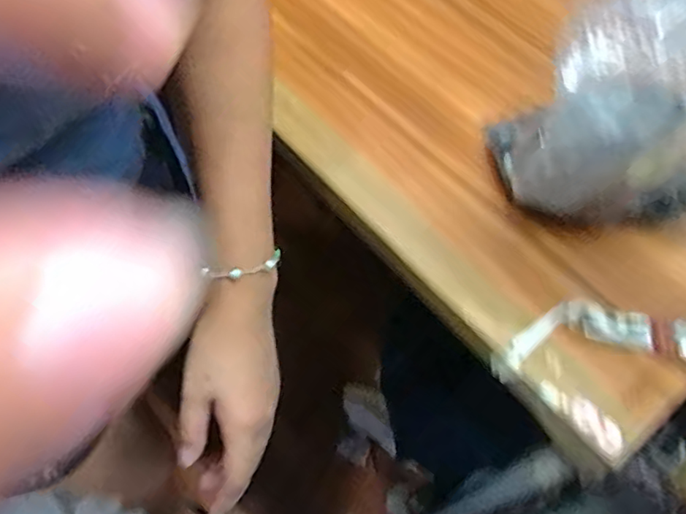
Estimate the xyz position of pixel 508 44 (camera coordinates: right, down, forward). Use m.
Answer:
(0.153, -0.197, 0.543)

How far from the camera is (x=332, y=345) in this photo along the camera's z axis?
1215 millimetres

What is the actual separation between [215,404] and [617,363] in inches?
10.18

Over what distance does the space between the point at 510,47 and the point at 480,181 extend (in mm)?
172

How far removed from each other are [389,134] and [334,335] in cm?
78.5

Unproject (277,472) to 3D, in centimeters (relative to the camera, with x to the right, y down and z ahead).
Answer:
(-13.5, 44.6, 118.6)

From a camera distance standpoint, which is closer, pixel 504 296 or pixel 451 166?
pixel 504 296

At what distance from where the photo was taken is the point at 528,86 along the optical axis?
507mm

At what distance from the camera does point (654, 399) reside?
0.369 meters

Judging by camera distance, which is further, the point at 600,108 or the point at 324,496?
the point at 324,496

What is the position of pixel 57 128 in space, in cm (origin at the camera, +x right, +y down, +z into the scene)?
(-11.3, -5.1, 22.3)

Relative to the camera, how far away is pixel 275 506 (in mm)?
1141

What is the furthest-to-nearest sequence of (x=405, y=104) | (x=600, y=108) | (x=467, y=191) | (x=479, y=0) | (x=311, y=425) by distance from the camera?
(x=311, y=425), (x=479, y=0), (x=405, y=104), (x=467, y=191), (x=600, y=108)

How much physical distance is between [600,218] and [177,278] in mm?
332

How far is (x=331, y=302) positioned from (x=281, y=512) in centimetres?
42.5

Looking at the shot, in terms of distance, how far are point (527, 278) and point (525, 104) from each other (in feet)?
0.557

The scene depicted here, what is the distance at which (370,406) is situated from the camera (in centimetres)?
102.6

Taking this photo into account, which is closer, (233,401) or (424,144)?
(233,401)

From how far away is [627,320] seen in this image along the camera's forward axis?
38.6 cm

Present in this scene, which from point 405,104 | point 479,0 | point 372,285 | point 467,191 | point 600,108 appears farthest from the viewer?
point 372,285

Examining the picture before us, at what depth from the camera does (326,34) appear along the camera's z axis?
53.3cm

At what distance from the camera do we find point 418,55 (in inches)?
20.80

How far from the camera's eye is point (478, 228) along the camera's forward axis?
1.398 ft
